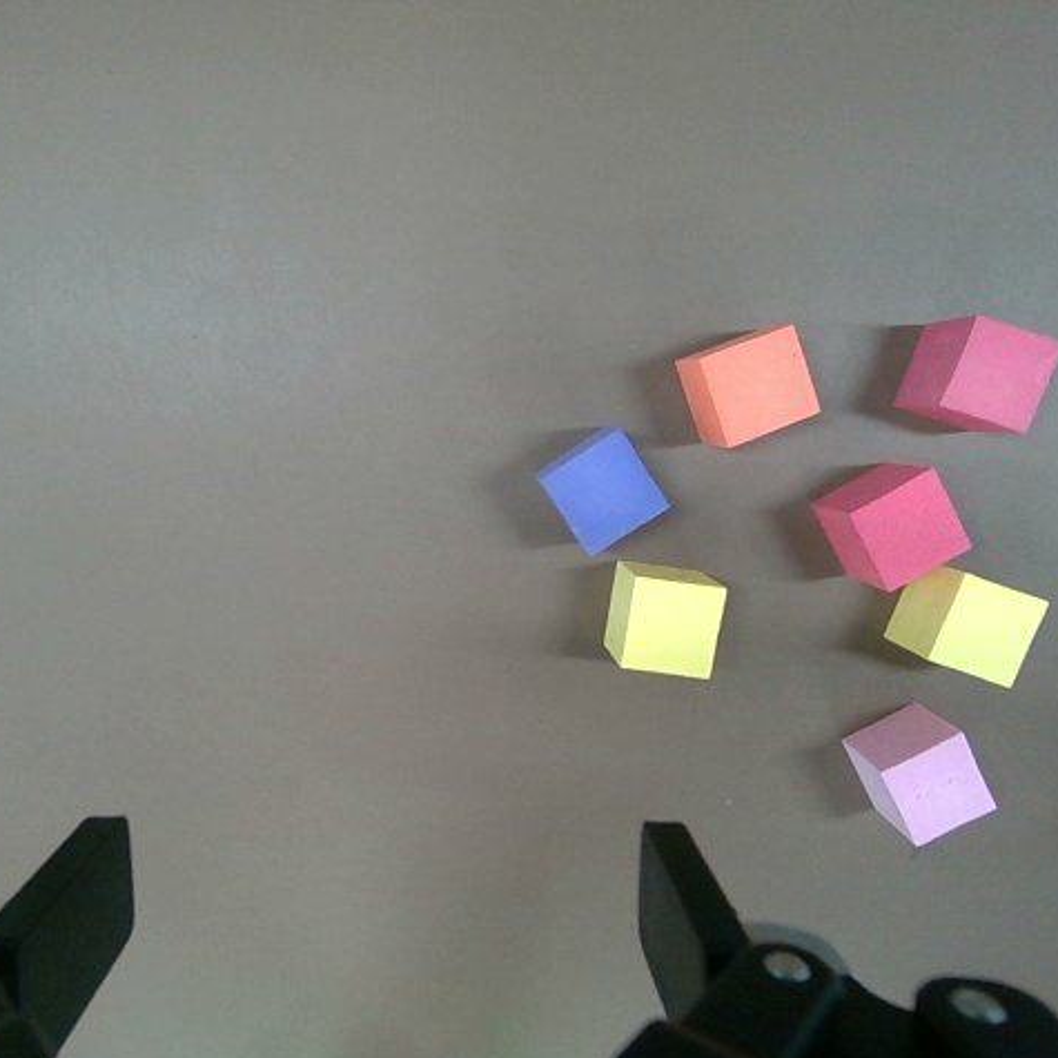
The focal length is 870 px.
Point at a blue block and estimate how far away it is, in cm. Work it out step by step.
Position in the image: (602, 488)
Edges: (575, 445), (630, 532)
Size in the image = √((630 - 575)² + (532 - 445)²) = 103 px
Real size ≈ 6.6 cm
Distance from the camera = focal length × real size / size in the image = 870 × 6.6 / 103 = 55.7 cm
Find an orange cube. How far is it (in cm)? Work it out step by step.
Position in the image: (751, 384)
Edges: (692, 407), (808, 368)
Size in the image = √((808 - 692)² + (407 - 368)²) = 122 px
Real size ≈ 7.4 cm
Distance from the camera = focal length × real size / size in the image = 870 × 7.4 / 122 = 52.8 cm
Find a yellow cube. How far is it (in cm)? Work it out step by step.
Position in the image: (667, 611)
Edges: (657, 671), (672, 570)
Size in the image = √((672 - 657)² + (671 - 570)²) = 102 px
Real size ≈ 6.7 cm
Distance from the camera = focal length × real size / size in the image = 870 × 6.7 / 102 = 57.1 cm
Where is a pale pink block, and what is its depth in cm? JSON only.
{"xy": [914, 762], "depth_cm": 58.0}
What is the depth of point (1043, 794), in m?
0.65
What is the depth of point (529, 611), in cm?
62.4
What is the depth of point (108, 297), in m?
0.59
